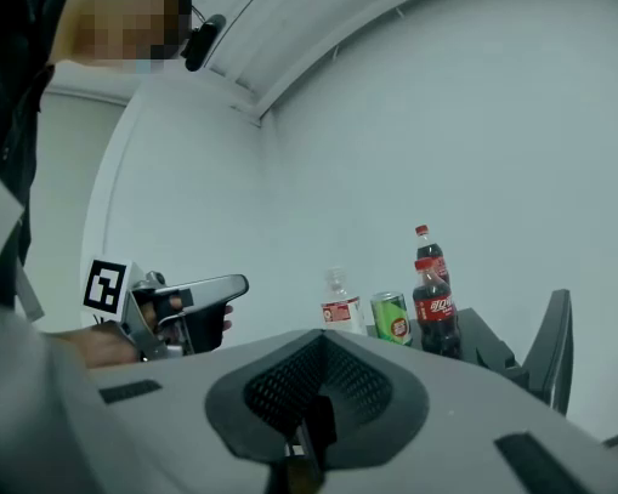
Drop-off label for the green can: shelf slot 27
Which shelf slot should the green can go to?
The green can should go to shelf slot 27.

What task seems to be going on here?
Someone seems to be using hand-held grippers to handle drinks on a table.

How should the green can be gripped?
Gently around its sides, without squeezing hard

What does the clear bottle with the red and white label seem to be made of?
Clear plastic

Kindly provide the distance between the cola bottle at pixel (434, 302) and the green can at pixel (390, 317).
9.1 cm.

